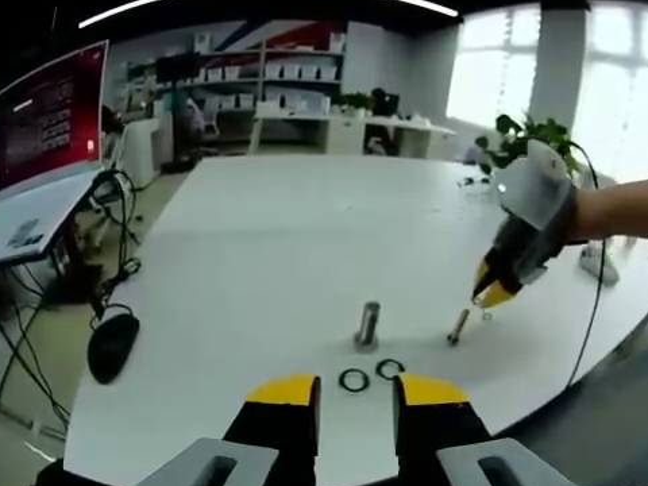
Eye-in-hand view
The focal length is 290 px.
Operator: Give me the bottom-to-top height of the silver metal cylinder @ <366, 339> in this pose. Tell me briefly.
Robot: Its top is 0.07 m up.
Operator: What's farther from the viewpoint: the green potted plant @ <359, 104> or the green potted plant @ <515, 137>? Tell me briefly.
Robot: The green potted plant @ <359, 104> is more distant.
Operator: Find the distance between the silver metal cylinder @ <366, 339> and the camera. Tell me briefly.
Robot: 0.35 m or so.
